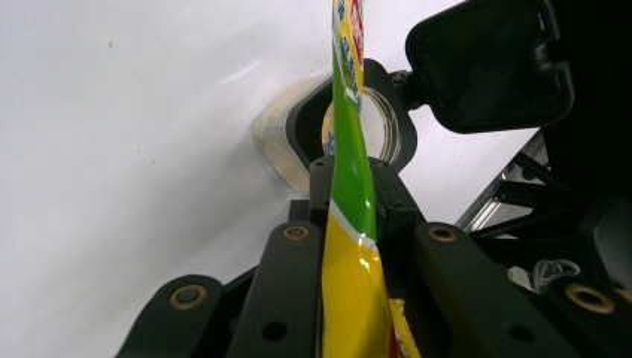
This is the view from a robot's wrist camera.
[request] Relative to the camera, is the spot at 67,127 farther off than the spot at 216,129?
[reply] No.
[request] Tell me the distance between the spot at 470,49 and the spot at 67,127. Answer in m. Tell me briefly.
[reply] It's about 0.232 m.
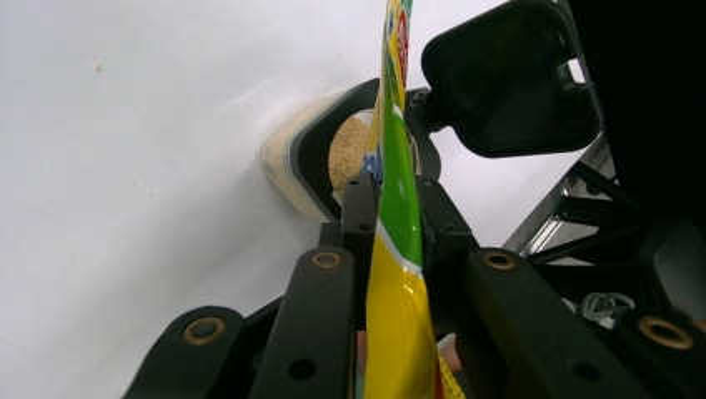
[request] Relative to the camera, is the spot at 203,85 farther off than the spot at 475,167?
[reply] No.
[request] Tell me the distance between the spot at 475,167 and the spot at 55,300. Answer in m. Tell me briefly.
[reply] It's about 0.324 m.
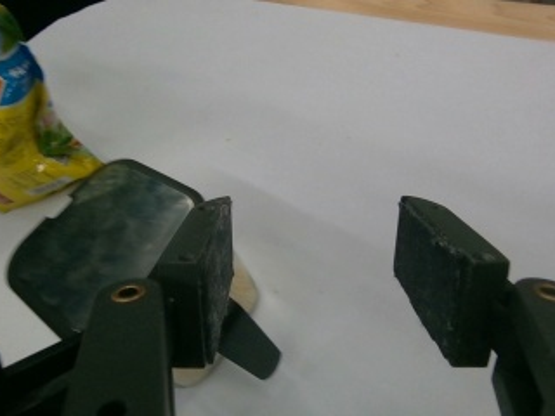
[request] Relative to the camera, is the spot at 540,134 farther off than the spot at 54,226?
[reply] Yes.
[request] Tell me the distance between the spot at 221,49 and the spot at 54,226. Answer in m. Tell me briefly.
[reply] It's about 0.285 m.
